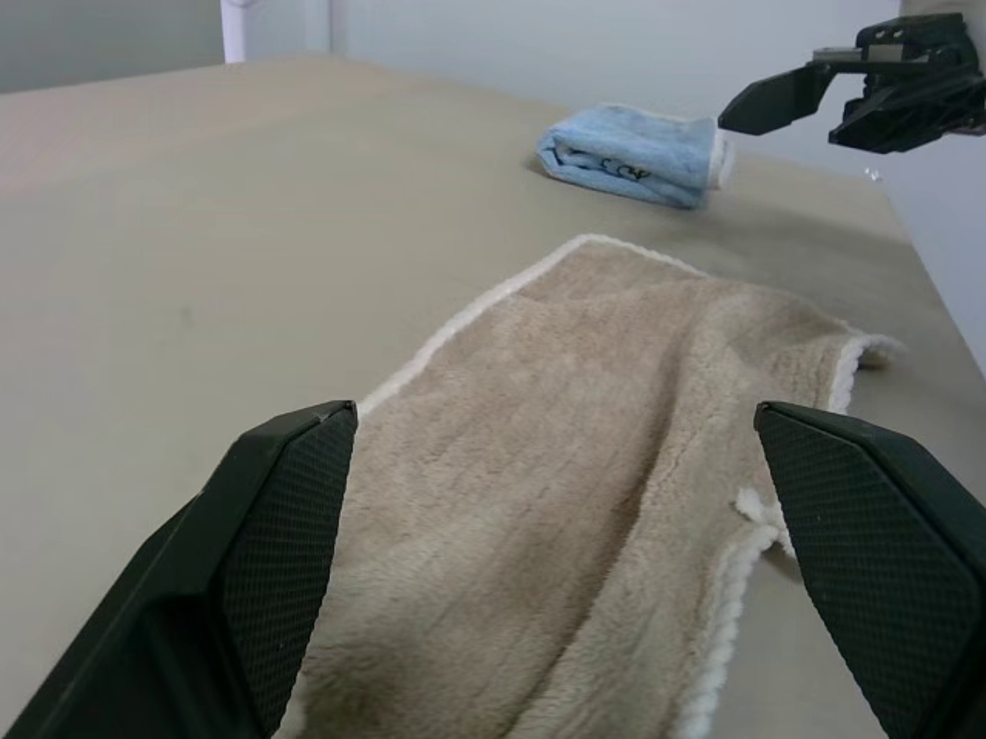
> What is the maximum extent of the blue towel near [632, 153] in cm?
14.6cm
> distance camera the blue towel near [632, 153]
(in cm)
50.4cm
